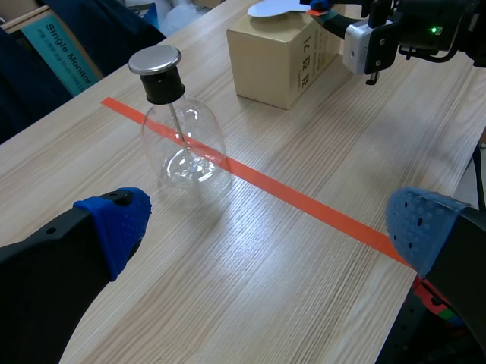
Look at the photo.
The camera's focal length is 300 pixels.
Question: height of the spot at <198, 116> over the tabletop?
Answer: 83 millimetres

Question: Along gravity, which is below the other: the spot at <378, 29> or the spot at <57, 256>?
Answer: the spot at <378, 29>

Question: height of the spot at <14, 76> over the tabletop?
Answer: 50 millimetres

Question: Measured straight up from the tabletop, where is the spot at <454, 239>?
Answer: 210 millimetres

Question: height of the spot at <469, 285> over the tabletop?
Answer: 206 millimetres

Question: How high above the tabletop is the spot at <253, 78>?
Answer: 36 millimetres

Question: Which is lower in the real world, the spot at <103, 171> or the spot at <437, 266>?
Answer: the spot at <103, 171>

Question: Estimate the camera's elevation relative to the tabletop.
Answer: 287 millimetres

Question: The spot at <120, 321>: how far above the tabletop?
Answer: 0 millimetres

